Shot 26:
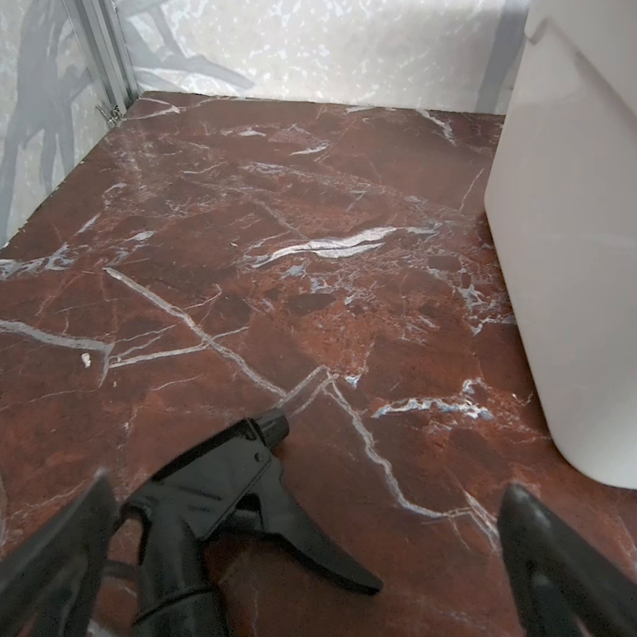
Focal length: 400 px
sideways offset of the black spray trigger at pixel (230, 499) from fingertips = Left: 1 inch
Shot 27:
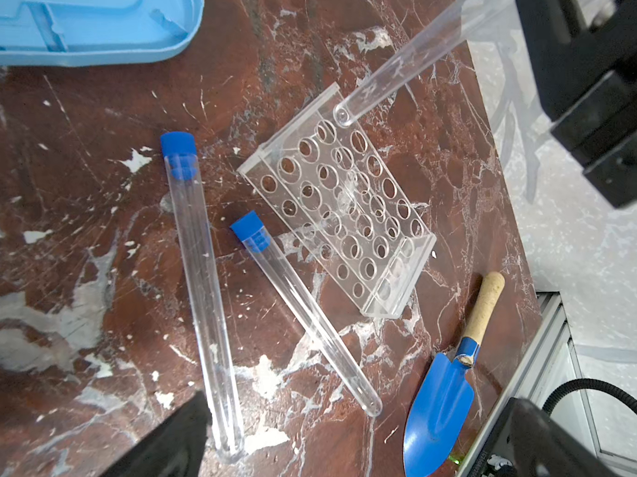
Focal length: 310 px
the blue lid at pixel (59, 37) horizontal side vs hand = Left
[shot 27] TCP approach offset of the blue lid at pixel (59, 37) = 4 inches
